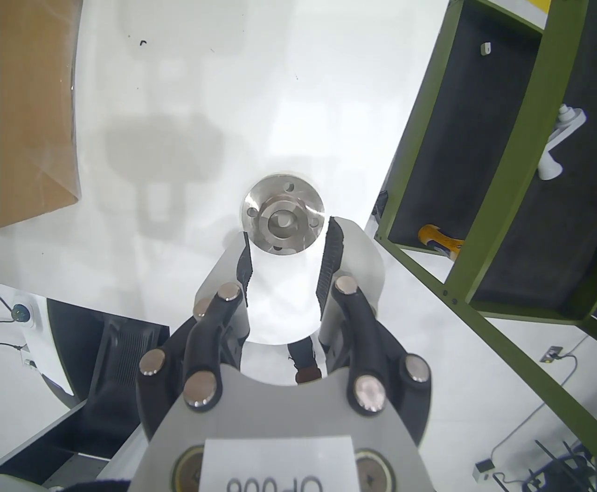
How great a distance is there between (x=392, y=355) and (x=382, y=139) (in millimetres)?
134

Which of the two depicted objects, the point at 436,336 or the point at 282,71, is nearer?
the point at 282,71

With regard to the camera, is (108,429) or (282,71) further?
(108,429)

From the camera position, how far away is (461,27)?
1.615ft

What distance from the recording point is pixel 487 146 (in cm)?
60.0

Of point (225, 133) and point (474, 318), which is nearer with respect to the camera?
point (225, 133)

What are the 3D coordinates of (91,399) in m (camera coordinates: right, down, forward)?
(-0.538, 0.439, 0.576)

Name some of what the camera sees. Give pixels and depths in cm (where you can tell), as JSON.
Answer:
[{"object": "flange", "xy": [283, 220]}, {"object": "green-framed rack", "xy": [490, 162], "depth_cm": 61.5}]

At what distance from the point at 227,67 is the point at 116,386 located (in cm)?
82.8

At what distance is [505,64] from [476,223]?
0.540 meters

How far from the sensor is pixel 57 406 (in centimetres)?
106.1

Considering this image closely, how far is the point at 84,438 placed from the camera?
53.0cm

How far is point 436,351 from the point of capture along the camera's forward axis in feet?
3.731

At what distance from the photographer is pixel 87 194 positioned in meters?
0.154

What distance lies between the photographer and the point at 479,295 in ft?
1.432

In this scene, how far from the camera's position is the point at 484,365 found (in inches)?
47.21

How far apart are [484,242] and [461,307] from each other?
0.124m

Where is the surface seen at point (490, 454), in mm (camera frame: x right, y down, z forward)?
(1535, 1611, 1443)
